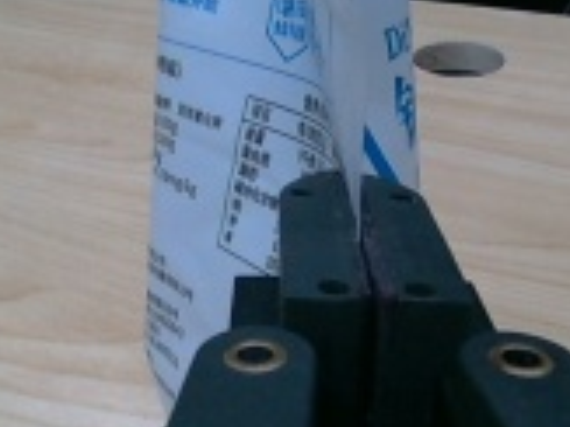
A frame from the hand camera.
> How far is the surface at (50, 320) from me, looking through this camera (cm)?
approximately 25.5 centimeters
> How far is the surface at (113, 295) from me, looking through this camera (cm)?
approximately 26.4 centimeters
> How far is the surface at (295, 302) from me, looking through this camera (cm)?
approximately 8.0 centimeters
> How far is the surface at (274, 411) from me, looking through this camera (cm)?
approximately 6.5 centimeters
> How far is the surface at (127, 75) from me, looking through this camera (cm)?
approximately 42.1 centimeters
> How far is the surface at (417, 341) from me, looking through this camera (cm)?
approximately 7.9 centimeters
